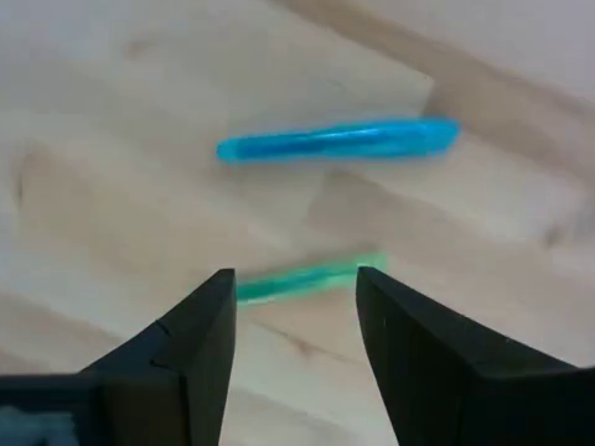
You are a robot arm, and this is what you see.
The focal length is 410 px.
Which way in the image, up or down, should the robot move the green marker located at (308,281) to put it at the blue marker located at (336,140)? Up
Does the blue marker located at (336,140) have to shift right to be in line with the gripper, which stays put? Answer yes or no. No
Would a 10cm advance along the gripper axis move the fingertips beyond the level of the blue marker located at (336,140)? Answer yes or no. Yes
